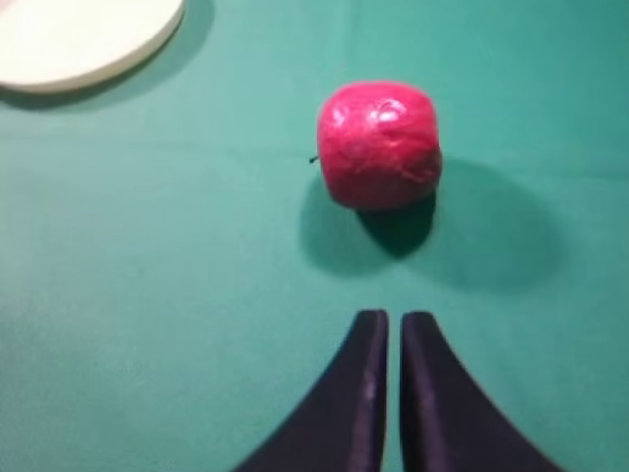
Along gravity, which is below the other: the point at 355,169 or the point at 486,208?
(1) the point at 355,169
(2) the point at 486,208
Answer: (2)
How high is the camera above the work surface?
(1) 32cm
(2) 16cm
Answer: (1)
